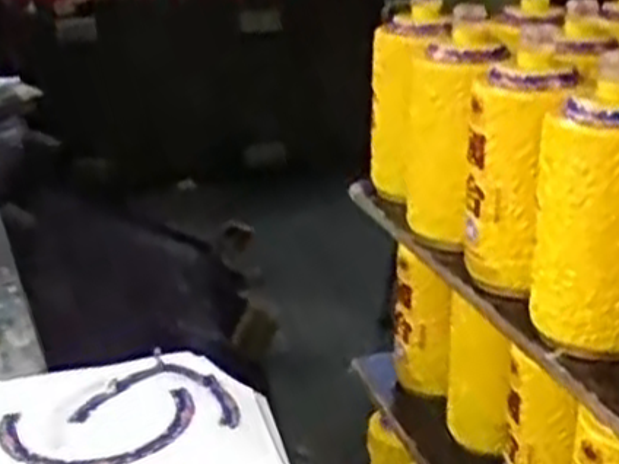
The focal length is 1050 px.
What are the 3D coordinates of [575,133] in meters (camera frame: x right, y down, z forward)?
(0.169, -0.063, 0.660)

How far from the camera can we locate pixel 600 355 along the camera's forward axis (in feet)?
2.237

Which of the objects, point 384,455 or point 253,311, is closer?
point 384,455

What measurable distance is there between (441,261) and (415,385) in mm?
212

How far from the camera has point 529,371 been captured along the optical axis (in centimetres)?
81.4

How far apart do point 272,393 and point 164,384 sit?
225.6 centimetres

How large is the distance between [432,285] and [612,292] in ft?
1.267

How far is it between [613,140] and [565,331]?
0.422 feet

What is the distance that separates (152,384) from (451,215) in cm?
30.1

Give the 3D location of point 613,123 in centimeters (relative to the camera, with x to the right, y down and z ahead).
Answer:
(18.8, -6.7, 64.3)

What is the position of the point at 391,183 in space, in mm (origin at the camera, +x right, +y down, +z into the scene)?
(76, -45, 965)

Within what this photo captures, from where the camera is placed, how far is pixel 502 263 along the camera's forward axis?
766 mm

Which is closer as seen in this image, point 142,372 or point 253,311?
point 142,372

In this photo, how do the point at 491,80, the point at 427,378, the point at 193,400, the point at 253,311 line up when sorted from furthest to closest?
the point at 253,311
the point at 427,378
the point at 491,80
the point at 193,400

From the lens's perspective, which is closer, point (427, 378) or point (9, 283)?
point (9, 283)

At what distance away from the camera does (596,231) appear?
648 millimetres

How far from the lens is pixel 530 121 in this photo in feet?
2.402

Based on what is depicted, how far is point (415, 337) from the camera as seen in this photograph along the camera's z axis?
103.0 centimetres

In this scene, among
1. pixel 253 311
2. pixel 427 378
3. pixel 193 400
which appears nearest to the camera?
pixel 193 400

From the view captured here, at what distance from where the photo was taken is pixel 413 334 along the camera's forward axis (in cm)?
103.1

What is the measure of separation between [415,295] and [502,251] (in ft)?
0.907

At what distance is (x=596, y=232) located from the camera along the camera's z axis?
0.649 metres

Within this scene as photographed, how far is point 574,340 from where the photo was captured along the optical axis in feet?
2.216
